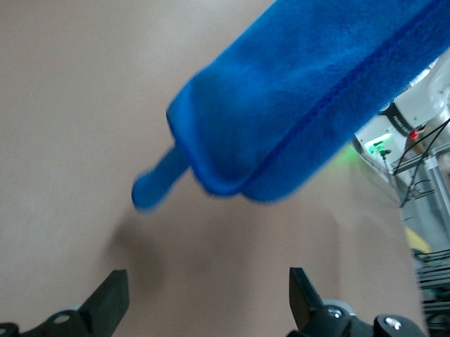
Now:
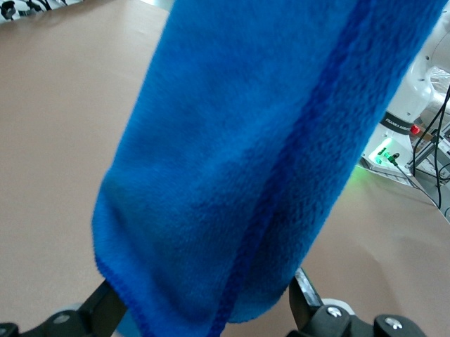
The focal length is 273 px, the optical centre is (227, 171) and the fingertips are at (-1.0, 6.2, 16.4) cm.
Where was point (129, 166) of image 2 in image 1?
[227, 62]
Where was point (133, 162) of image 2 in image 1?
[231, 60]
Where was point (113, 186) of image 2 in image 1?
[207, 76]
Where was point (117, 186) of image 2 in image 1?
[210, 75]
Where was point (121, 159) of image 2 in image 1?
[223, 56]
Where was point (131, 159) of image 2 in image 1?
[230, 57]
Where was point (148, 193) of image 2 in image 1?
[236, 81]
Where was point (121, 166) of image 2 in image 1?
[220, 61]
